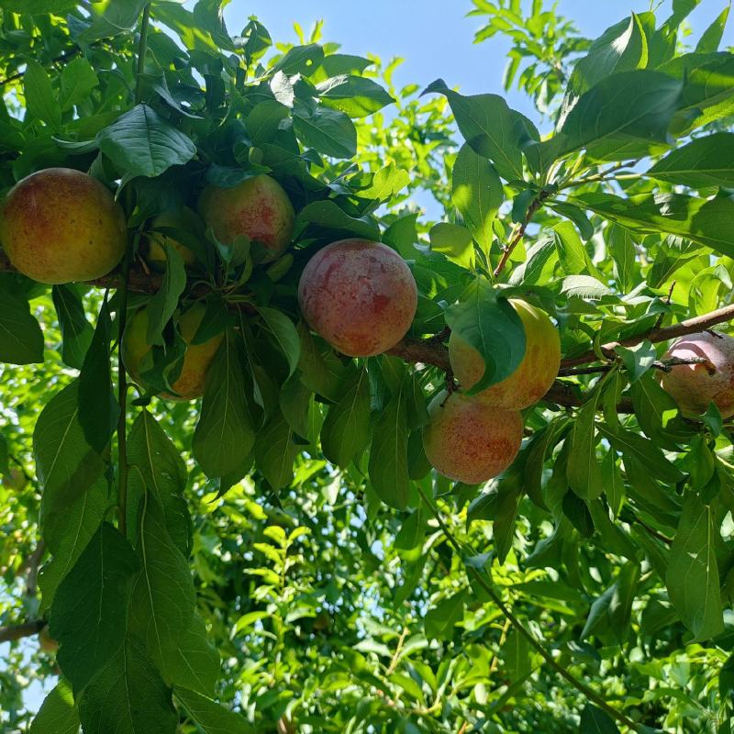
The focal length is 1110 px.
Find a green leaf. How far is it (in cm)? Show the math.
Pixel: (161, 591)
Edge pixels: (152, 497), (169, 679)
Apparent span = sqrt((169 - 152)^2 + (679 - 497)^2) = 183 px
Real span: about 7.6 cm
Distance from the camera = focal length * real span / apparent span = 1110 * 7.6 / 183 = 46.1 cm
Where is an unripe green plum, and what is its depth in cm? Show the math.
Pixel: (358, 296)
Edge pixels: (313, 256), (404, 336)
Apparent span = sqrt((404 - 313)^2 + (336 - 256)^2) = 121 px
Real span: about 5.0 cm
Distance from the camera = focal length * real span / apparent span = 1110 * 5.0 / 121 = 45.9 cm
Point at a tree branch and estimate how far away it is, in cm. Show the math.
Pixel: (520, 231)
Edge pixels: (494, 276), (544, 191)
Apparent span = sqrt((544 - 494)^2 + (276 - 191)^2) = 99 px
Real span: about 4.3 cm
Distance from the camera = focal length * real span / apparent span = 1110 * 4.3 / 99 = 48.2 cm
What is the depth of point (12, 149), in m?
0.488
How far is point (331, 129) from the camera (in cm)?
53.2
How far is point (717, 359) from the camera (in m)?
0.528
